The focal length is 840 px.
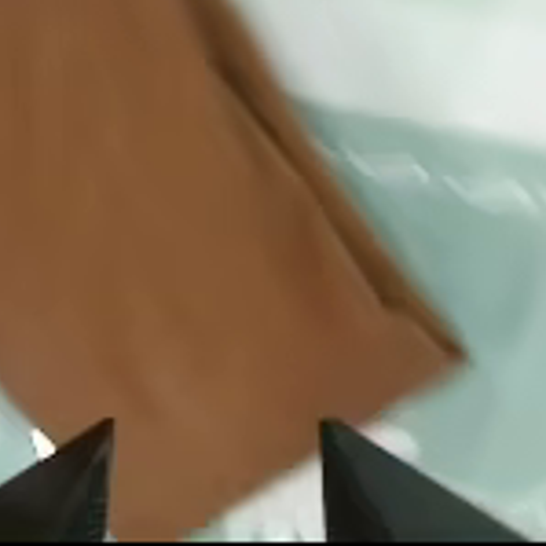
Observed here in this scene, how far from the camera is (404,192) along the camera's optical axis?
12.37 inches

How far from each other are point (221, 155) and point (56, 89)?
0.073 m

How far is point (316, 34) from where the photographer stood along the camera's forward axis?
316mm

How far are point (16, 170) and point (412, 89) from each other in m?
0.163

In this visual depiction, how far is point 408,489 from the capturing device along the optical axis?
15.4 cm

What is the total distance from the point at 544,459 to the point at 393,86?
147 millimetres

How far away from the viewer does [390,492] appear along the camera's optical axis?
0.152m

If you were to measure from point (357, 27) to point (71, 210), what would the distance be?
13.4 centimetres

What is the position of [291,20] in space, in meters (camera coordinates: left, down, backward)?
(-0.007, -0.095, -0.318)

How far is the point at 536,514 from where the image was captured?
0.320m

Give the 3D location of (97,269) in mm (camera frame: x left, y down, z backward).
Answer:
(73, -2, -345)

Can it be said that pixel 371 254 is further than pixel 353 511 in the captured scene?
Yes

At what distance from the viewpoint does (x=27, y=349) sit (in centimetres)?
37.4

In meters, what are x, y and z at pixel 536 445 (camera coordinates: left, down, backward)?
(-0.096, 0.063, -0.314)

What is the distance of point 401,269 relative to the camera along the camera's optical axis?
321mm

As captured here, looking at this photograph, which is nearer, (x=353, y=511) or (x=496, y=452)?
(x=353, y=511)

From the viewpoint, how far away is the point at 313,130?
32.3 centimetres

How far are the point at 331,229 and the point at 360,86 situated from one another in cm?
5.4

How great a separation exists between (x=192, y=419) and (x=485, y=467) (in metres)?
0.118

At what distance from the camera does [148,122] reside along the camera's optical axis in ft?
1.044
